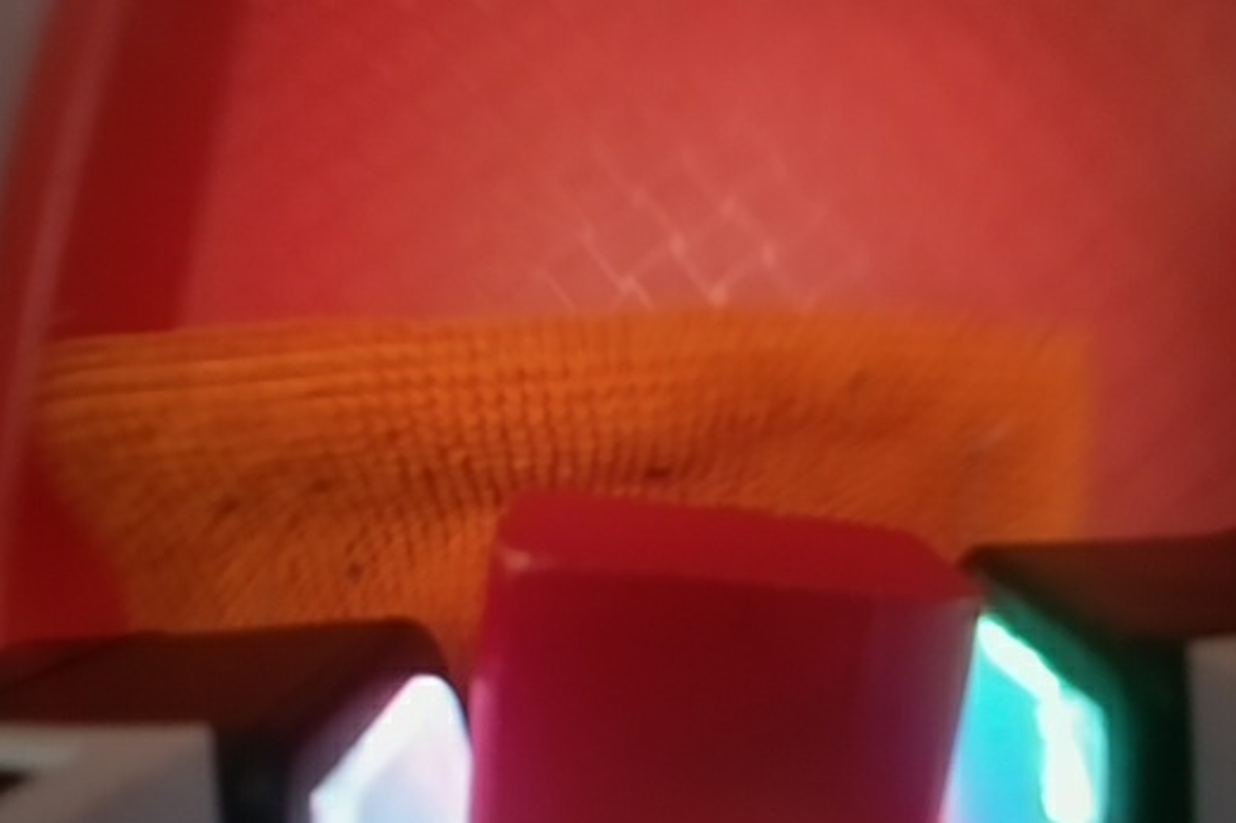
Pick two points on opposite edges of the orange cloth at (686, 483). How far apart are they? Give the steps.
Actual span ≈ 12.3 cm
Opposite edges: (70, 508), (1086, 467)
Span in the image = √((1086 − 70)² + (508 − 467)²) = 1017 px
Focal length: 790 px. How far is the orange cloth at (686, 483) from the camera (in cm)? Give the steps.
Depth = focal length × actual span ÷ span in the image = 790 × 12.3 ÷ 1017 = 9.6 cm
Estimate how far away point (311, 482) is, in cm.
9.1
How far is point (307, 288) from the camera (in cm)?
9.6
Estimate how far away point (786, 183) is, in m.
0.098
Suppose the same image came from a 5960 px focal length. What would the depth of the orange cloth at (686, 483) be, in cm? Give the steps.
Depth = focal length × actual span ÷ span in the image = 5960 × 12.3 ÷ 1017 = 72.1 cm
